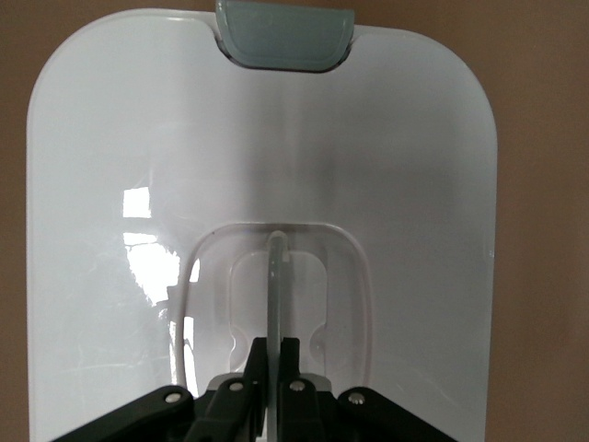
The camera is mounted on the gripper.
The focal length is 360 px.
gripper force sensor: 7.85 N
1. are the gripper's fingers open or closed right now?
nearly closed, around the ridge
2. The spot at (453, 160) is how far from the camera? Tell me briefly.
0.246 m.
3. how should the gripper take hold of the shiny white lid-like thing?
pinch the raised ridge in the middle gently but firmly, since the glossy surface could be slippery.
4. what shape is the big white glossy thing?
a rectangle with rounded corners
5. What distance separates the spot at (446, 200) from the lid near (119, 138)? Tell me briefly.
That's roughly 0.220 m.
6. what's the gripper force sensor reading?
the gripper force sensor reads 7.85 N.
